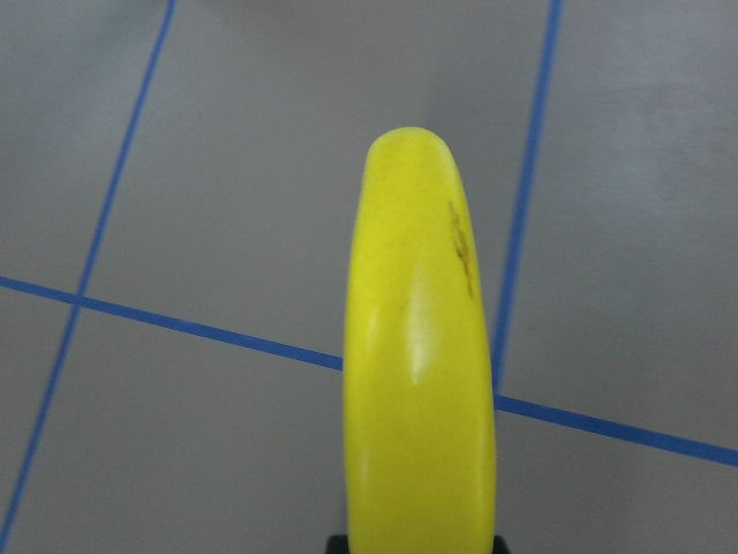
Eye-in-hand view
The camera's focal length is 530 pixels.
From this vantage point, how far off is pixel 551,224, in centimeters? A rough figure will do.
40 centimeters.
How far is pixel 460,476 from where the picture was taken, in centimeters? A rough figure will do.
13 centimeters.
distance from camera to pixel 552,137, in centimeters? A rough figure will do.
42 centimeters.
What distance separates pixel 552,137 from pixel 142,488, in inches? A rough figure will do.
17 inches.
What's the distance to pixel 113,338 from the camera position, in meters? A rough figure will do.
0.49 meters.
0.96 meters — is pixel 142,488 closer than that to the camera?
Yes.
